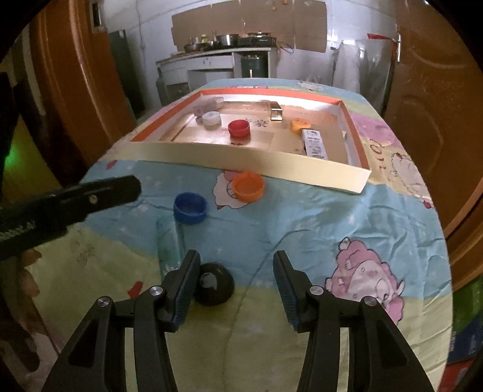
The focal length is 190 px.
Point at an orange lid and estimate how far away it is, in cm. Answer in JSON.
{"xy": [249, 184], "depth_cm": 17.5}
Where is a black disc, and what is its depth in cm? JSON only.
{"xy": [215, 287], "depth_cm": 11.1}
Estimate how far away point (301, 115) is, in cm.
27.9
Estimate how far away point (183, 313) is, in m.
0.074
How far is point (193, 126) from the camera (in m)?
0.279
